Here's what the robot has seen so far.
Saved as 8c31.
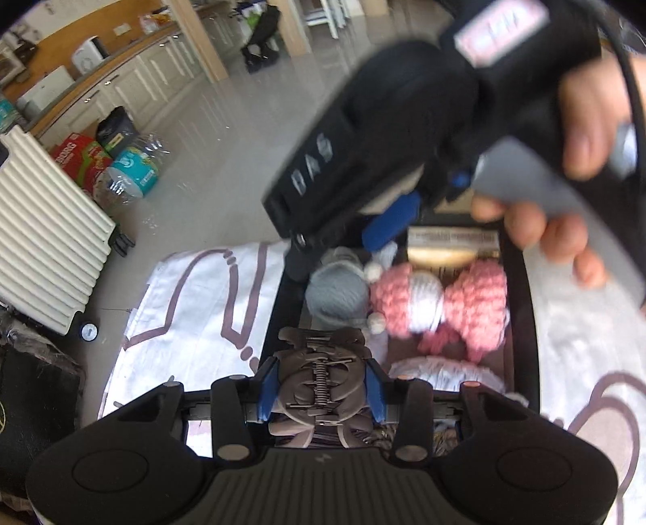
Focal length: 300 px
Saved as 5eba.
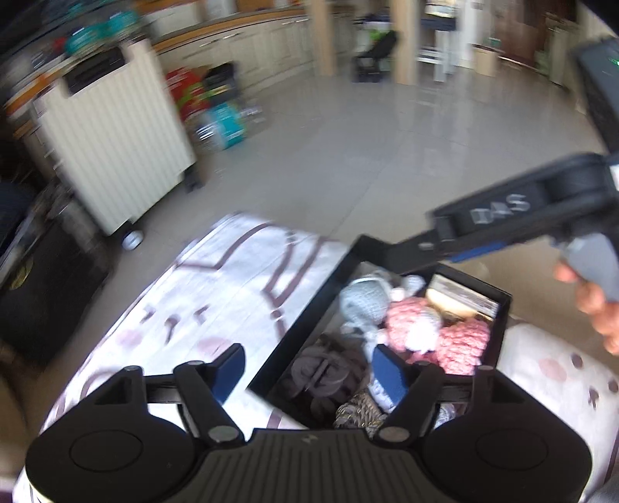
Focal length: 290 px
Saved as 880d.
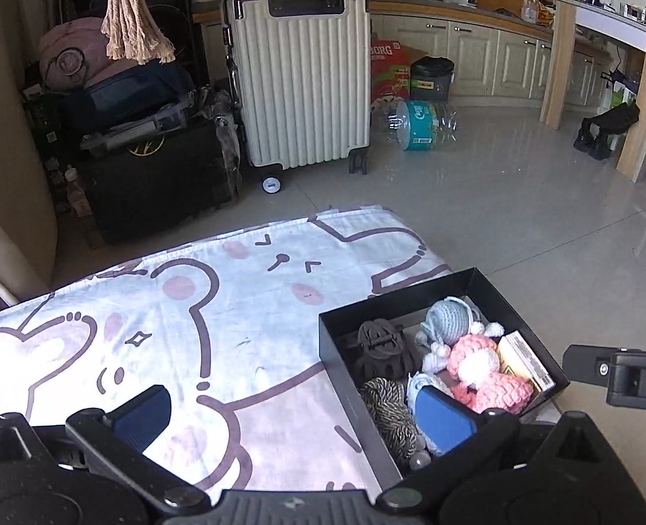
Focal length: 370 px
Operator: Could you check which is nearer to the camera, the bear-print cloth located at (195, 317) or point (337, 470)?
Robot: point (337, 470)
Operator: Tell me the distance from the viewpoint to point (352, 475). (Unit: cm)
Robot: I'd say 30 centimeters.
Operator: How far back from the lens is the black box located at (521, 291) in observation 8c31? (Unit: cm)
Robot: It's roughly 18 centimeters from the lens.
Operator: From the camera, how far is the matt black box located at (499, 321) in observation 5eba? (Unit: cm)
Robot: 24 centimeters from the camera.
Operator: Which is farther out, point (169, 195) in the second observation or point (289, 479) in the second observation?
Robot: Probably point (169, 195) in the second observation.
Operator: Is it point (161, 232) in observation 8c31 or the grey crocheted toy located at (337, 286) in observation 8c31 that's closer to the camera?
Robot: Should be the grey crocheted toy located at (337, 286) in observation 8c31.
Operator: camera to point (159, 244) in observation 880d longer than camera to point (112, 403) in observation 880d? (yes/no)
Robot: yes
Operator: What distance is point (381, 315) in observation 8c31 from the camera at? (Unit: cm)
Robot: The camera is 22 centimeters from point (381, 315) in observation 8c31.
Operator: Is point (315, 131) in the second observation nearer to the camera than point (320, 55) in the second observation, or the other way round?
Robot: I'd say point (315, 131) in the second observation.
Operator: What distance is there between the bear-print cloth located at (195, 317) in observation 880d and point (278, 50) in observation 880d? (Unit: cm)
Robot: Around 68 centimeters, point to point.
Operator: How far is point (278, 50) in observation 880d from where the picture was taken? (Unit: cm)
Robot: That's 79 centimeters.
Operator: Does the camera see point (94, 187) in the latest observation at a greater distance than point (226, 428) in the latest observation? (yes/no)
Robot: yes
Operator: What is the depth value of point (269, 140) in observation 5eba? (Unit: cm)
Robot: Estimated at 99 centimeters.
